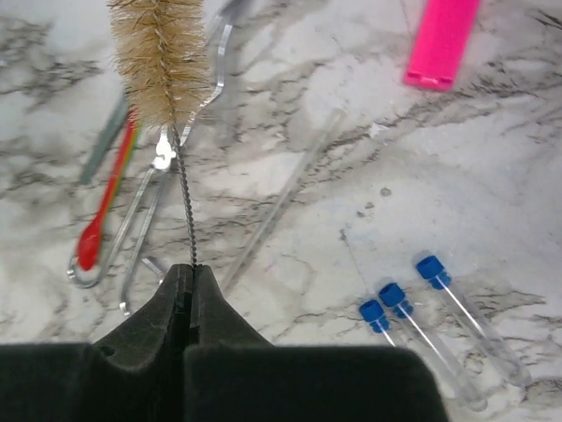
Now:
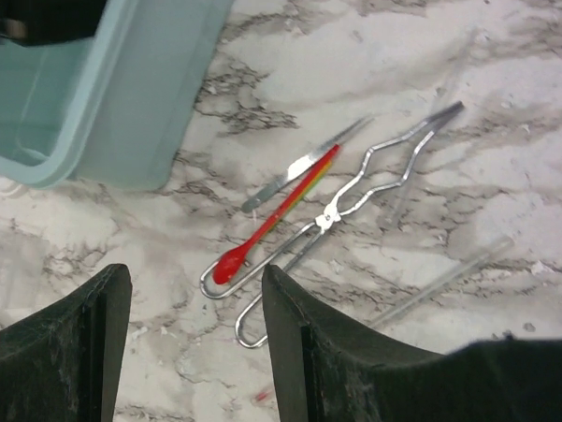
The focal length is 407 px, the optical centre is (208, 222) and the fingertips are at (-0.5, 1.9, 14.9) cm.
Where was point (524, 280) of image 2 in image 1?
[366, 147]
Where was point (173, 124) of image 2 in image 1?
out of view
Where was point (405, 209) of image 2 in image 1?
[235, 118]
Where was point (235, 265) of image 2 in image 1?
[94, 243]
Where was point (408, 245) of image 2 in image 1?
[252, 155]
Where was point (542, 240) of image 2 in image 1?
[369, 101]
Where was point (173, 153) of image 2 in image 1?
out of view
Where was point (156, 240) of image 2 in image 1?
[11, 250]
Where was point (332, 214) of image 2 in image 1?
[166, 151]
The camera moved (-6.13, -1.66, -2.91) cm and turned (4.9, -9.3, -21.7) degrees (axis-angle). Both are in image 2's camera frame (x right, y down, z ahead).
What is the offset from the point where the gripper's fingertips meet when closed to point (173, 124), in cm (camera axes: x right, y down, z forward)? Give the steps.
In image 1: out of view, so can't triangulate
Depth by eye ~ 35.0 cm
Right of the camera = (x - centre x) * depth / focal length = (173 - 208) * 35.0 / 407 = -3.0 cm
Down from the camera = (y - centre y) * depth / focal length = (124 - 222) * 35.0 / 407 = -8.4 cm
Offset = (right, down, depth) - fingertips = (-3.0, -8.4, 35.0) - (-0.5, 1.9, 14.9) = (-2.5, -10.3, 20.1) cm
Between the fingers? no
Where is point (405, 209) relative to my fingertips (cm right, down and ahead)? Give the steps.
In image 1: (235, 118)
Lens distortion: small
With the camera's turn undone = (235, 118) rotated by (-4.9, 9.3, 21.7) degrees = (331, 181)
Shift in x = 331 - 405 = -74 px
Pixels from centre = 331 - 208 = 123 px
Depth = (focal length * move right - pixels from centre * move ahead) / shift = (407 * (-6.13) - 123 * (-2.91)) / (-74) = (-2494.91 - (-357.93)) / (-74) = -2136.98 / (-74) = 28.9 cm
Right of the camera = (x - centre x) * depth / focal length = (405 - 208) * 28.9 / 407 = 14.0 cm
Down from the camera = (y - centre y) * depth / focal length = (209 - 222) * 28.9 / 407 = -0.9 cm
Offset = (right, down, depth) - fingertips = (14.0, -0.9, 28.9) - (-0.5, 1.9, 14.9) = (14.5, -2.8, 14.0) cm
Between the fingers? no
